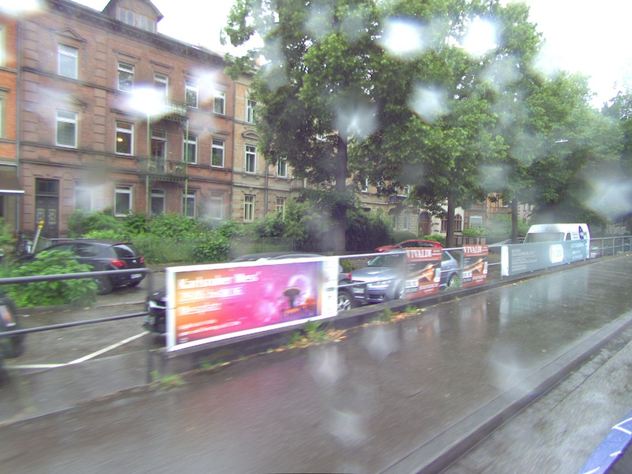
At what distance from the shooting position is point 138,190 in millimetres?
24044

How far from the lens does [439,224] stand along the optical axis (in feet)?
159

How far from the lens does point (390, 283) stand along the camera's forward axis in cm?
958

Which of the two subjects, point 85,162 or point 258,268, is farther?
point 85,162

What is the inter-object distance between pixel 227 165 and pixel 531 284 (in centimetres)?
2311

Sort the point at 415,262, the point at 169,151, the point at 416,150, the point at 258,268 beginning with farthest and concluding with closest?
the point at 169,151 → the point at 416,150 → the point at 415,262 → the point at 258,268

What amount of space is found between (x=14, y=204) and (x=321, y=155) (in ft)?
52.3

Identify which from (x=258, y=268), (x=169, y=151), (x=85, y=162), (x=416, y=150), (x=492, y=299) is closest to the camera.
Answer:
(x=258, y=268)

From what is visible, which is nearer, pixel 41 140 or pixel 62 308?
pixel 62 308

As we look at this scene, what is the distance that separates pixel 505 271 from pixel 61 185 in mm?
22086

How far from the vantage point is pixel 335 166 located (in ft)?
58.8

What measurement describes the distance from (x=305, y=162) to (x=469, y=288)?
11.5 meters

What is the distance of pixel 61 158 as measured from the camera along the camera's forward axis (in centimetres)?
2112

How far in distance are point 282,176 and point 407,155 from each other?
62.0 ft

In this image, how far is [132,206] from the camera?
23.9m

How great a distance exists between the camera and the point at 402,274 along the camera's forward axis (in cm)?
651

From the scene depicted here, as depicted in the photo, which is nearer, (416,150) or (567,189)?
(416,150)

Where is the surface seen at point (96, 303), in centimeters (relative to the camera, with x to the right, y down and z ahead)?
(-563, 165, 1004)

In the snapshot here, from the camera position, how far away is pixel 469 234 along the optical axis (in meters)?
45.1

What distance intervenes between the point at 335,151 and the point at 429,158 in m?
5.61

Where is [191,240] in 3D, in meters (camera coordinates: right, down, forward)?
(-6.14, 0.17, 19.31)

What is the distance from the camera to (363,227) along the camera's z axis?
92.3 ft

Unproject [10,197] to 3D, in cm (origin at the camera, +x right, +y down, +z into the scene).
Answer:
(-1554, -193, 1978)
